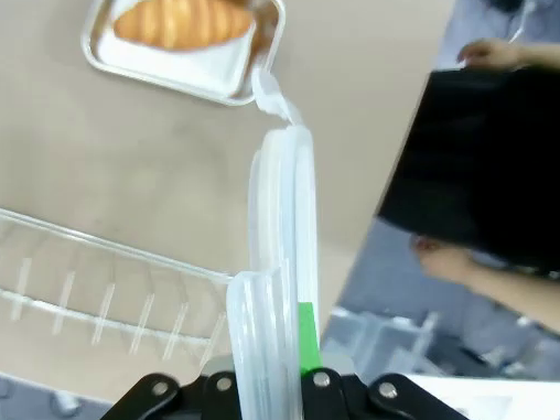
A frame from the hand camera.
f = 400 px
<question>distance from camera to the spot at [281, 45]? A rough figure will do.</question>
<answer>approx. 44 centimetres</answer>
<question>distance from camera to the spot at [292, 12]? A rough figure will do.</question>
<answer>approx. 44 centimetres</answer>
<question>distance from camera to the spot at [49, 183]? A rough figure will do.</question>
<answer>approx. 37 centimetres</answer>
<question>distance from camera to the spot at [18, 125]? A rough figure will do.</question>
<answer>approx. 35 centimetres</answer>
<question>distance from camera to the spot at [411, 81]? A rough figure will do.</question>
<answer>approx. 52 centimetres</answer>
<question>distance from camera to the spot at [239, 132]? A rough figure will do.</question>
<answer>approx. 45 centimetres</answer>
<question>Check: the spot at [183, 305] nearer than 21 centimetres to camera? Return a boolean.</question>
<answer>false</answer>
<question>What's the as-the-crow-flies distance from the spot at [18, 125] to the spot at [239, 132]? A rough figure will do.</question>
<answer>approx. 25 centimetres</answer>
